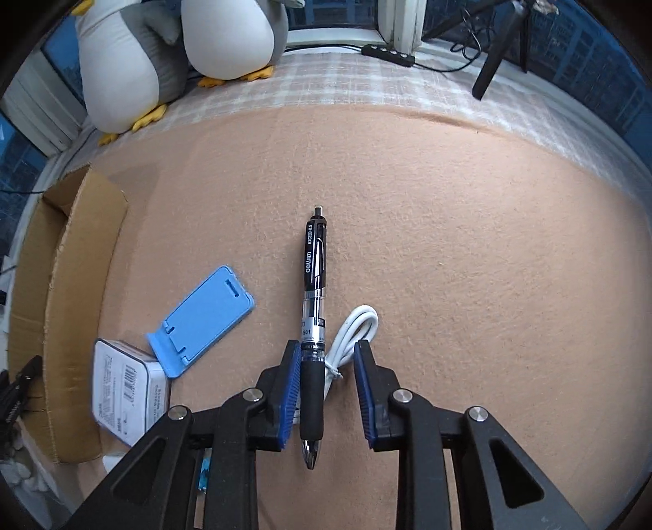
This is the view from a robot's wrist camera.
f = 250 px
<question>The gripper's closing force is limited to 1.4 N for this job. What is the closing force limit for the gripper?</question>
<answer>1.4 N</answer>
<question>Along the viewing direction, how far away is the surface at [205, 359]?</question>
<answer>14 cm</answer>
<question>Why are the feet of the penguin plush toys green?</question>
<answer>They aren't green; the plush toys' feet are yellow.</answer>
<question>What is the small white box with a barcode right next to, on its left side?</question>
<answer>The open cardboard box</answer>
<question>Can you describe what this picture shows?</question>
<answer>A black two-fingered gripper is over a brown surface with a pen, a bundled white cable, a blue plastic stand, a small white box and an open cardboard box, with two penguin plush toys behind.</answer>
